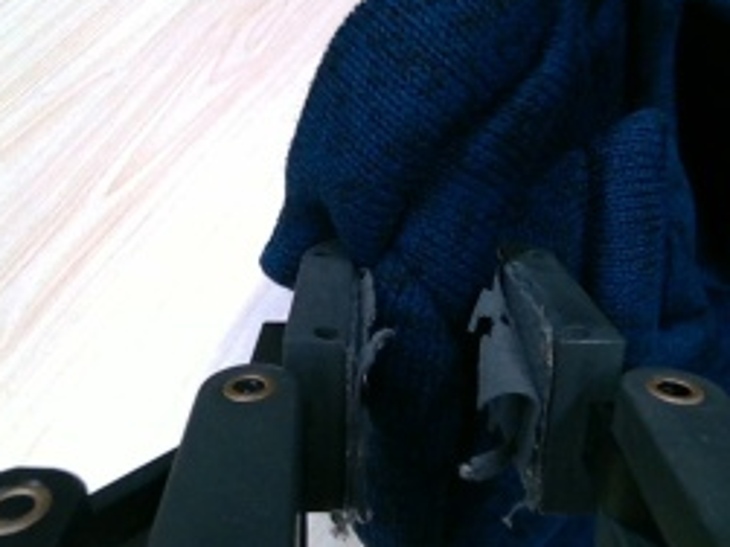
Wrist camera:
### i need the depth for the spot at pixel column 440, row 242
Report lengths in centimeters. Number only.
8.7

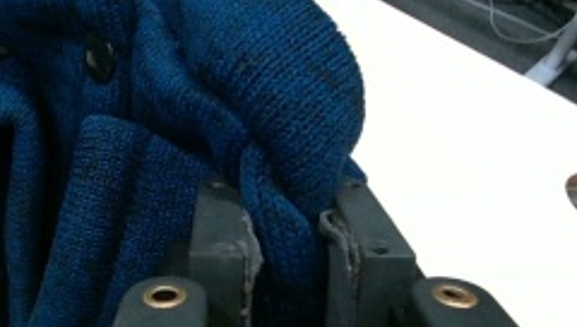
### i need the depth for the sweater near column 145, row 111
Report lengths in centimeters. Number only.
10.4

